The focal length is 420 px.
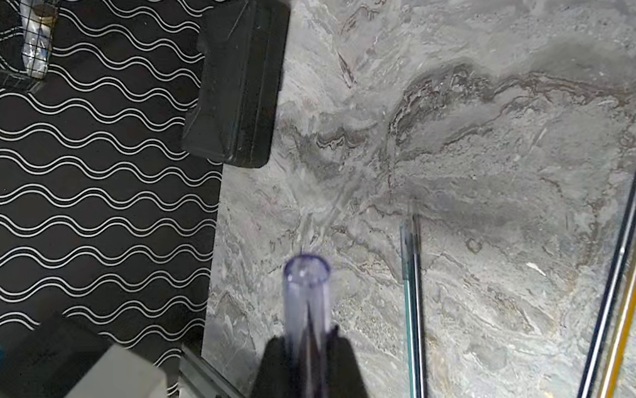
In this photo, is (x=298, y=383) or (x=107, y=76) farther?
(x=107, y=76)

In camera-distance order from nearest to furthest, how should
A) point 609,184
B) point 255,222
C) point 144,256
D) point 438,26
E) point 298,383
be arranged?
point 298,383, point 609,184, point 438,26, point 255,222, point 144,256

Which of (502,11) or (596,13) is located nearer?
(596,13)

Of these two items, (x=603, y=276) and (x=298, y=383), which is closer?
(x=298, y=383)

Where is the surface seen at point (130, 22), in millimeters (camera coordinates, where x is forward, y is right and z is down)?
(663, -311, -274)

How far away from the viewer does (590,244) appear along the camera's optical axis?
0.299 metres

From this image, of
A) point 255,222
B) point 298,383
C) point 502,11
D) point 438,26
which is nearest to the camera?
point 298,383

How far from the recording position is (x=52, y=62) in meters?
0.601

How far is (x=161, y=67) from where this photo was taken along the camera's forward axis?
700mm

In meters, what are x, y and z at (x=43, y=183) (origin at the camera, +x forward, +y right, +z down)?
(0.614, -0.396, -0.026)

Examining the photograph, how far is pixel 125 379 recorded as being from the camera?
0.146 m

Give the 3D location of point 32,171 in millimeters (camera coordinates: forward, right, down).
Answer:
(603, -406, -41)

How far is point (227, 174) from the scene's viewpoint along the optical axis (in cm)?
70.5

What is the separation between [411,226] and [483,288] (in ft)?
0.270

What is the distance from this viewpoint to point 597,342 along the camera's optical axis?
29.4 centimetres

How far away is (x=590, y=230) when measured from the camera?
0.299m

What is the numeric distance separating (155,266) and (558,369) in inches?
23.84

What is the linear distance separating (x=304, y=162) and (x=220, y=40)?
23.7 centimetres

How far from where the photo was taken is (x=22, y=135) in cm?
59.1

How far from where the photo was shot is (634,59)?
0.904 ft

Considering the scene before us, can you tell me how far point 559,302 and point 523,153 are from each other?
103 mm

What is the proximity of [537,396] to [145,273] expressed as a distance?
59.3cm

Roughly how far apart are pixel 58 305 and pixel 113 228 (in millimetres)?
120
